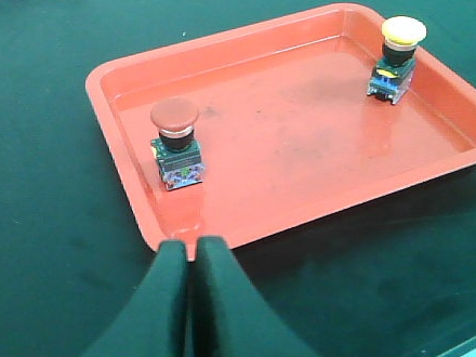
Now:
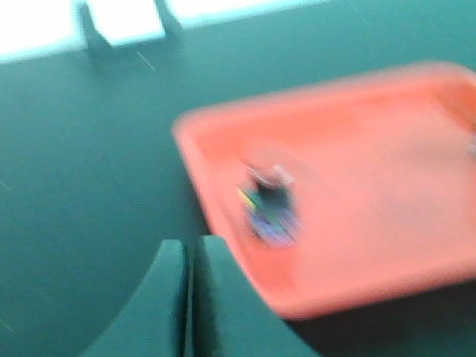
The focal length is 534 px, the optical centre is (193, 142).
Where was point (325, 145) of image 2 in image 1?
[230, 83]
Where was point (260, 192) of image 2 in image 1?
[168, 142]
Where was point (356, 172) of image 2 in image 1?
[259, 111]
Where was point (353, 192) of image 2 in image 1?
[256, 131]
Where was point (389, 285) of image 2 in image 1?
[286, 228]
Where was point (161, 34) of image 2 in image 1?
out of view
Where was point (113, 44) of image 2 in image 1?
out of view
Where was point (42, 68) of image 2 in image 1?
out of view
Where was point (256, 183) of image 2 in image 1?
[165, 135]
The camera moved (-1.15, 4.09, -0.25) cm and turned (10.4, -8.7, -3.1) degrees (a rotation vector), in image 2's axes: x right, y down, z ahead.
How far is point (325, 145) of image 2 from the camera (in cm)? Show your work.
Match in image 1: (230, 83)
Lens distortion: small
Corrected for the turn = (230, 83) rotated by (-10.4, 8.7, 3.1) degrees = (313, 185)
Disparity in y = 185 − 145 = 40 px
Pixels from centre = 185 − 142 = 43 px
Depth = (focal length × move down − pixels from centre × move ahead) / disparity = (534 × 4.09 − 43 × (-0.25)) / 40 = (2184.06 − (-10.75)) / 40 = 2194.81 / 40 = 54.9 cm
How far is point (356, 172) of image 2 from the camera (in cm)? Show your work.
Match in image 1: (259, 111)
Lens distortion: small
Corrected for the turn = (259, 111) rotated by (-10.4, 8.7, 3.1) degrees = (343, 215)
Disparity in y = 215 − 172 = 43 px
Pixels from centre = 215 − 142 = 73 px
Depth = (focal length × move down − pixels from centre × move ahead) / disparity = (534 × 4.09 − 73 × (-0.25)) / 43 = (2184.06 − (-18.25)) / 43 = 2202.31 / 43 = 51.2 cm
